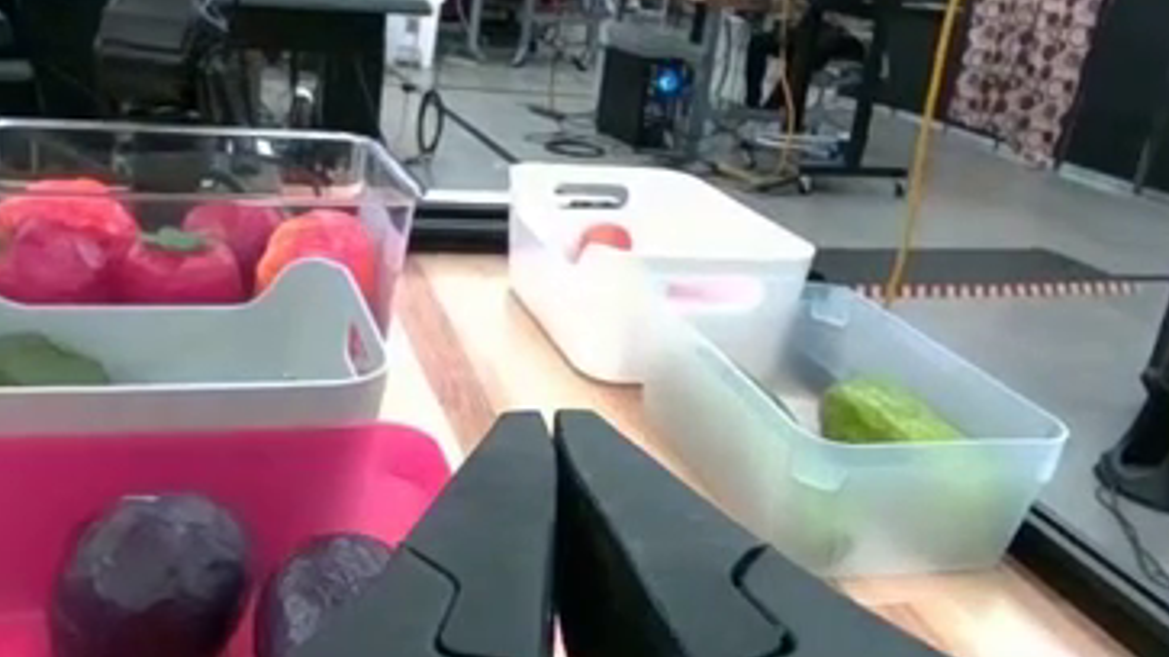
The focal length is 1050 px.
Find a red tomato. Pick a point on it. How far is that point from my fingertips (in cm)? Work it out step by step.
Where the fingertips would meet: pixel (555, 464), depth ≈ 10.9 cm
Red tomato: pixel (175, 272), depth ≈ 55.5 cm
Forward = object depth - fingertip depth = 55.5 - 10.9 = 44.6 cm
Right of the fingertips ≈ -15.8 cm
Down from the fingertips ≈ -2.6 cm
Straight-line distance = sqrt(forward^2 + right^2 + down^2) = sqrt(44.6^2 + (-15.8)^2 + (-2.6)^2) = 47.4 cm
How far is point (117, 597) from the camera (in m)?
0.293
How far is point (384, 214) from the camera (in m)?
0.593
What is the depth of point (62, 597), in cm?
29.7
